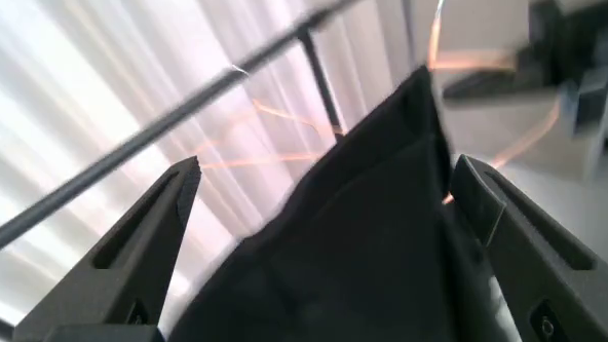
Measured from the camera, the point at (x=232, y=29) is 111cm away.
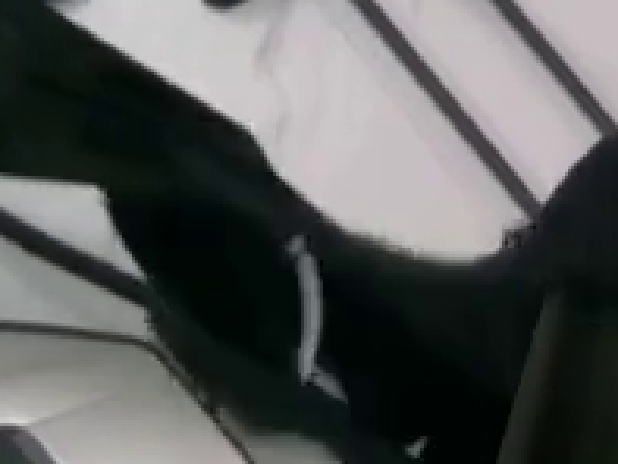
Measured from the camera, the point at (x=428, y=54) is 116cm away.
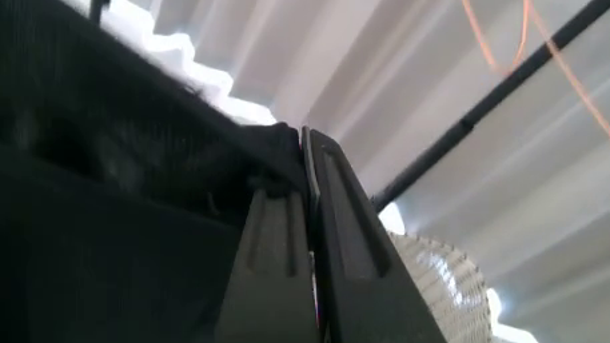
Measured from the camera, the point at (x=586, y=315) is 138cm away.
